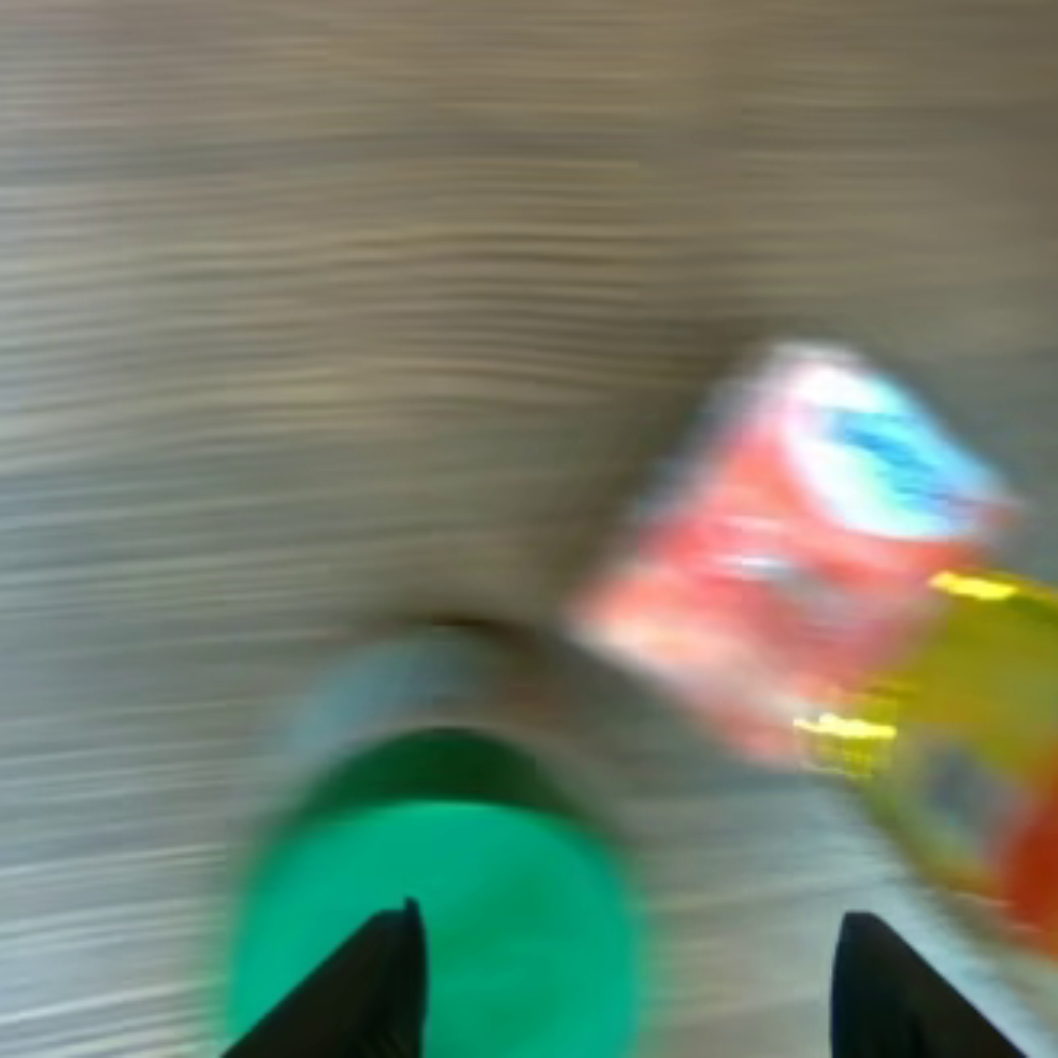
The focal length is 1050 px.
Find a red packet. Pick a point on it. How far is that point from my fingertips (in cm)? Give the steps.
Where the fingertips would meet: at (626, 963), depth ≈ 9.5 cm
Red packet: at (756, 598), depth ≈ 20.3 cm
Ahead = object depth - fingertip depth = 20.3 - 9.5 = 10.8 cm
Right of the fingertips ≈ 2.5 cm
Down from the fingertips ≈ -3.1 cm
Straight-line distance = √(ahead² + right² + down²) = √(10.8² + 2.5² + (-3.1)²) = 11.5 cm
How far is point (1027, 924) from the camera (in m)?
0.162
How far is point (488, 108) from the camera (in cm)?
19.9
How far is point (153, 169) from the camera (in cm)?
19.2
